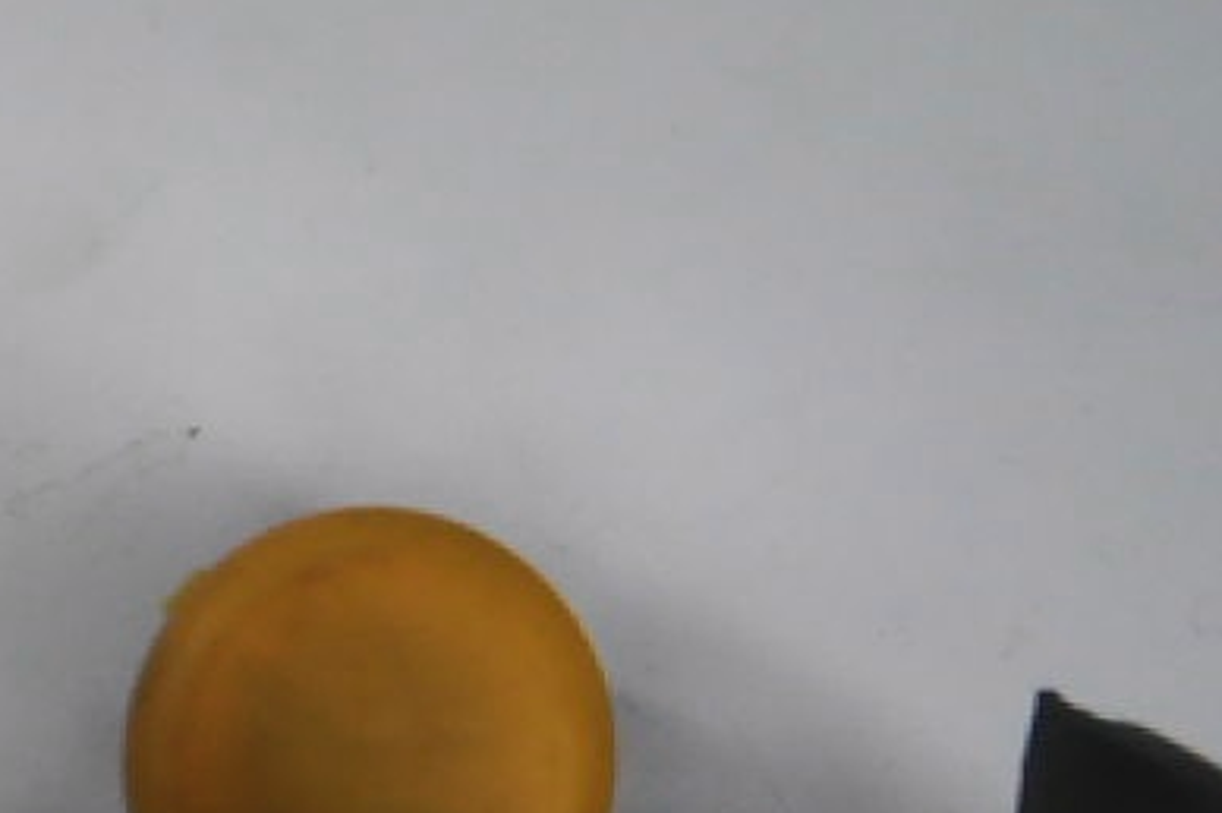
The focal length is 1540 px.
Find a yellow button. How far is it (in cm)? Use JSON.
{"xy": [376, 732], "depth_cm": 12.0}
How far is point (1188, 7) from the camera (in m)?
0.219
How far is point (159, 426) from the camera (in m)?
0.195
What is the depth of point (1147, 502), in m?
0.210
